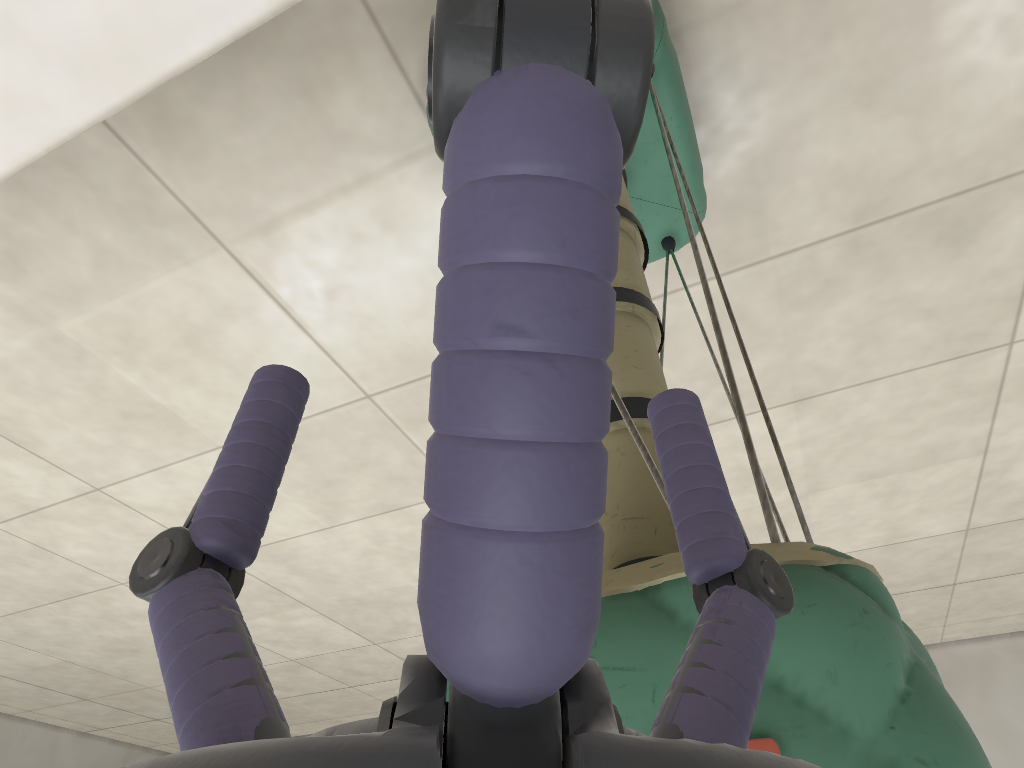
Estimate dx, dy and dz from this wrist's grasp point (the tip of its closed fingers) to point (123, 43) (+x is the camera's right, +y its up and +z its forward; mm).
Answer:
(-170, 135, 132)

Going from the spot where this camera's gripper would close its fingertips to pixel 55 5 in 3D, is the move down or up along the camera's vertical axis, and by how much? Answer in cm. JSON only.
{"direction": "up", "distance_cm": 14.5}

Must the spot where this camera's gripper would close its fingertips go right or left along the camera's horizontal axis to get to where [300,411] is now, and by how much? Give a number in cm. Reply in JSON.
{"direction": "left", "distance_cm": 4.6}

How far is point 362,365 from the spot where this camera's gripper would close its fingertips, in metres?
1.637

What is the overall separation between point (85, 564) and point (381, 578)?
4.254 feet

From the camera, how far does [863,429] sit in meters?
1.966

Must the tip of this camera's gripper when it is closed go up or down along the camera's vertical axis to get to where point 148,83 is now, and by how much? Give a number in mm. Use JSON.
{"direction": "up", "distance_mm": 124}

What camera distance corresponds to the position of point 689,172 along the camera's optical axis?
1.080 metres

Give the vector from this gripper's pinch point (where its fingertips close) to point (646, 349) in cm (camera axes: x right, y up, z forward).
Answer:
(16.8, 2.4, 57.5)

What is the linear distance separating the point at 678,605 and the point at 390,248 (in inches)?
47.91

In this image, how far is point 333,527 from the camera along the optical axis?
2388 millimetres

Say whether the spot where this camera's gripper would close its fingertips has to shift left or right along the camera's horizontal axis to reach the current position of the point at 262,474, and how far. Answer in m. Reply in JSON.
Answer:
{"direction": "left", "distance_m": 0.048}

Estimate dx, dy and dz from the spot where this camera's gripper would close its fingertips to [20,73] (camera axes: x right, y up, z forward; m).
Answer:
(-0.223, 0.126, 0.140)

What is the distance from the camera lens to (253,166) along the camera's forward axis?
4.135ft

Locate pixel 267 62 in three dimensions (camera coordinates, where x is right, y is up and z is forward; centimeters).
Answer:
(-46.6, 61.3, 111.0)

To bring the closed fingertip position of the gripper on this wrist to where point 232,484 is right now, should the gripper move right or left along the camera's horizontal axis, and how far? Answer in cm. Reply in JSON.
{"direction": "left", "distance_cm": 5.2}

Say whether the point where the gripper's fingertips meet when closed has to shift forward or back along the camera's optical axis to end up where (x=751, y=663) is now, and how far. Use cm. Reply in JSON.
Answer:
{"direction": "back", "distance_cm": 2.8}

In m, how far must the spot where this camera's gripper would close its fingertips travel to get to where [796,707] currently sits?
0.304

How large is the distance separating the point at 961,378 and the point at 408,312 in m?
1.681

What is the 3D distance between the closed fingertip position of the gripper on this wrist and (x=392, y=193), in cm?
127.9
